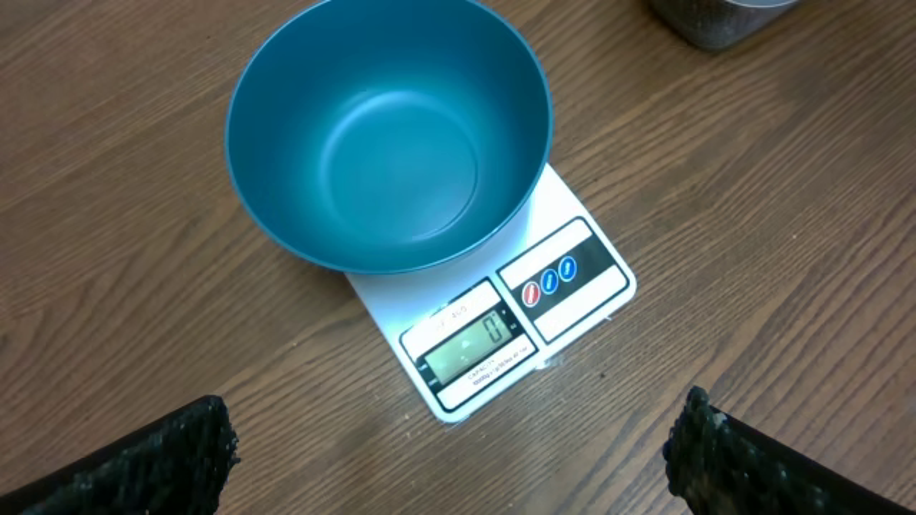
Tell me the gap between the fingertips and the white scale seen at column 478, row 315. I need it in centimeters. About 19.5 centimeters.
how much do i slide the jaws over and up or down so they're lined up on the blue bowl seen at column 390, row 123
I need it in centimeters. Left by 4.6 centimeters, then up by 1.7 centimeters.
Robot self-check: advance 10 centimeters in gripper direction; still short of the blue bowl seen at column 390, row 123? Yes.
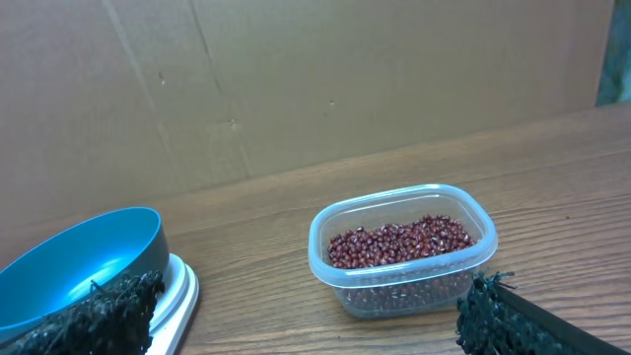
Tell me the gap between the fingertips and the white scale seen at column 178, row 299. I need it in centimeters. About 29.3 centimeters.
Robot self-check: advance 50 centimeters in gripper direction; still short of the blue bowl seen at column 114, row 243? No.
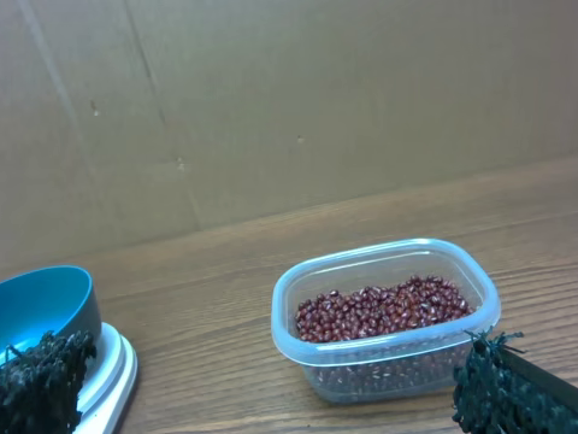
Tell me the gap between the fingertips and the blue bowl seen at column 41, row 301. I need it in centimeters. About 39.1 centimeters.
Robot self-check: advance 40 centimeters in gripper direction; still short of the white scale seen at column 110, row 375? No.
